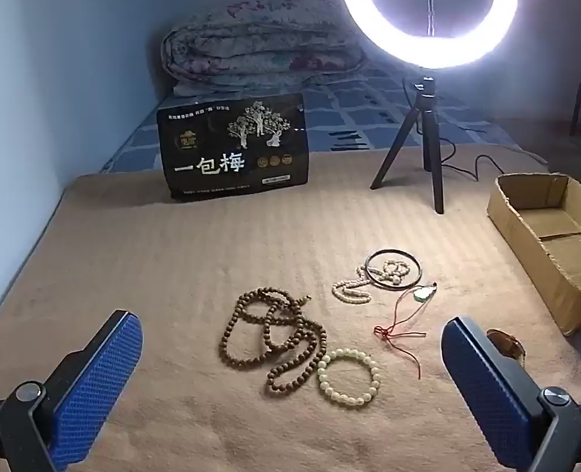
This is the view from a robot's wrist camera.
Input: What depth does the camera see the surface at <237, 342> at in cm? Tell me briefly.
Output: In this image, the depth of the surface at <237, 342> is roughly 35.7 centimetres.
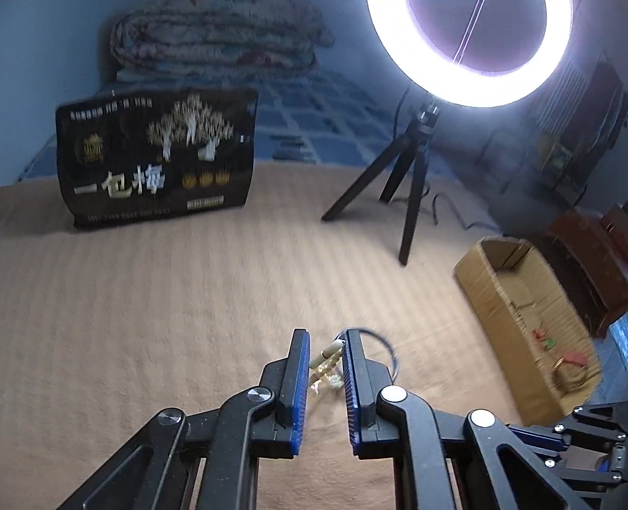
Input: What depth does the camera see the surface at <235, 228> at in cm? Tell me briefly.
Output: In this image, the depth of the surface at <235, 228> is roughly 34.2 centimetres.
